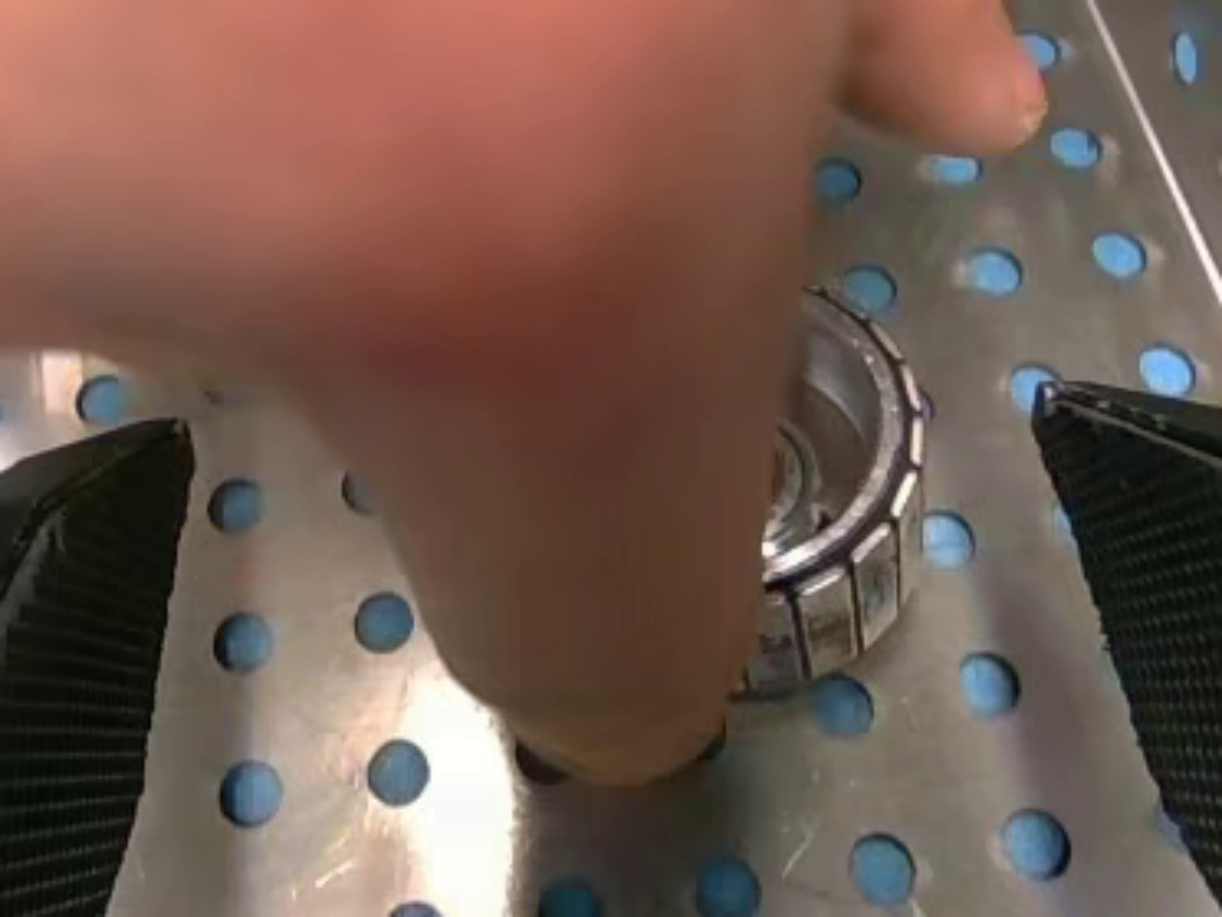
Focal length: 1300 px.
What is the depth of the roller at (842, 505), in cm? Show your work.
Real span ~ 3.5 cm
Opposite edges: (813, 681), (873, 324)
Span in the image = sqrt((873 - 813)**2 + (681 - 324)**2) = 362 px
Depth = focal length * real span / span in the image = 1300 * 3.5 / 362 = 12.6 cm
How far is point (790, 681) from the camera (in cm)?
12.7
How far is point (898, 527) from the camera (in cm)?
12.1
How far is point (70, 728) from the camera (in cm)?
7.6
